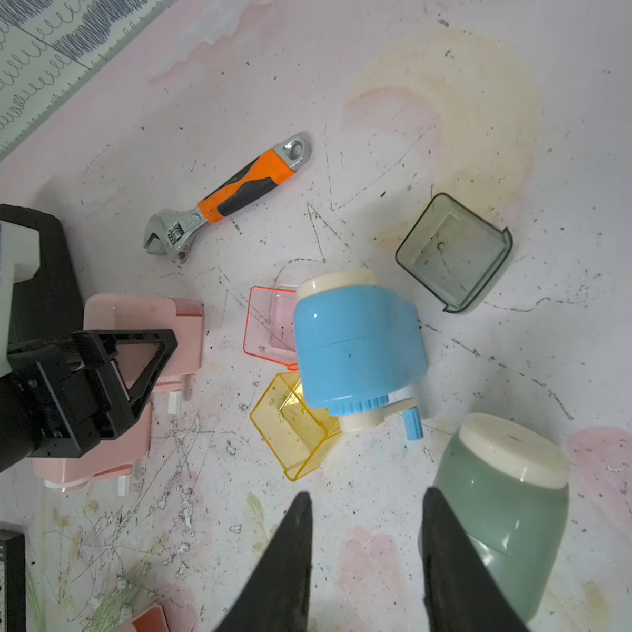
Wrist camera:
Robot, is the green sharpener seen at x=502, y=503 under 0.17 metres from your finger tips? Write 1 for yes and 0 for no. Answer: 1
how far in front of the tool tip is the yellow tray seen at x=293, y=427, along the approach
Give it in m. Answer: 0.155 metres in the pointing direction.
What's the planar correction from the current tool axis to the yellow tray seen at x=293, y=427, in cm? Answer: The in-plane displacement from the gripper axis to the yellow tray seen at x=293, y=427 amounts to 5.8 centimetres left and 12.2 centimetres down.
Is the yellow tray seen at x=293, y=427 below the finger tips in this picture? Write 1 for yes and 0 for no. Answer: 0.
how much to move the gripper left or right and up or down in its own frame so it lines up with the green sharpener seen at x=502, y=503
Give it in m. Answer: It's 0.057 metres right and 0.044 metres down in the gripper's frame.
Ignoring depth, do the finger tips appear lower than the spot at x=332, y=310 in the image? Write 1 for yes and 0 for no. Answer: 1.
